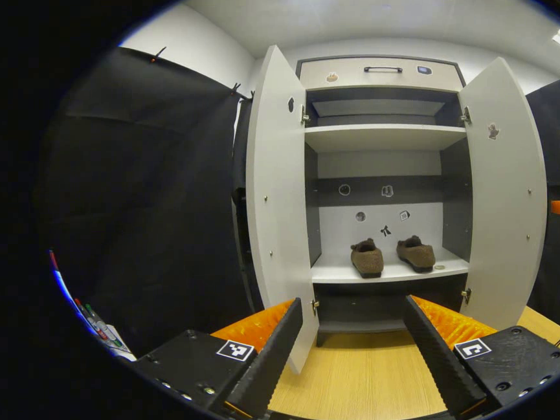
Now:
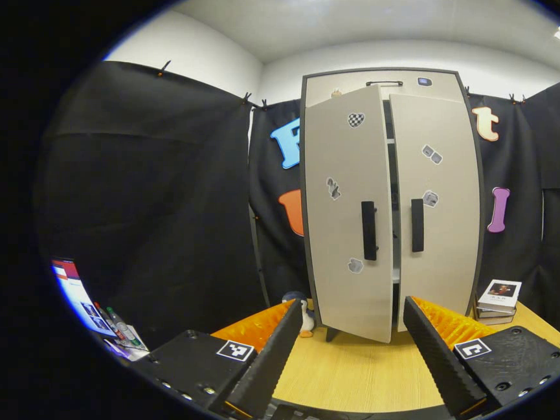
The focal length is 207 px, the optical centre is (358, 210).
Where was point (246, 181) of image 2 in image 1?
[229, 174]
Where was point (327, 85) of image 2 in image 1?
[323, 70]
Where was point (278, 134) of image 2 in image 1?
hidden
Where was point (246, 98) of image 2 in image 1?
[235, 88]
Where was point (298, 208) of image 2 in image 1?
hidden
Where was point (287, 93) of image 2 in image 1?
hidden
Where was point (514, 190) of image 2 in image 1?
hidden
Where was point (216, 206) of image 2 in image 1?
[197, 199]
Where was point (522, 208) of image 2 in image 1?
hidden
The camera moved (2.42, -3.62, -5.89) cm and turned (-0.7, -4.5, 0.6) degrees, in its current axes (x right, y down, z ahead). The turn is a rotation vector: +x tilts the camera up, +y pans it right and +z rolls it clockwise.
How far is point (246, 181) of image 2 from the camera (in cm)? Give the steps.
In image 1: (229, 174)
Lens distortion: too large to triangulate
Depth ≈ 107.4 cm
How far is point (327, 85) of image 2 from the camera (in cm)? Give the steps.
In image 1: (323, 70)
Lens distortion: too large to triangulate
Depth ≈ 55.4 cm
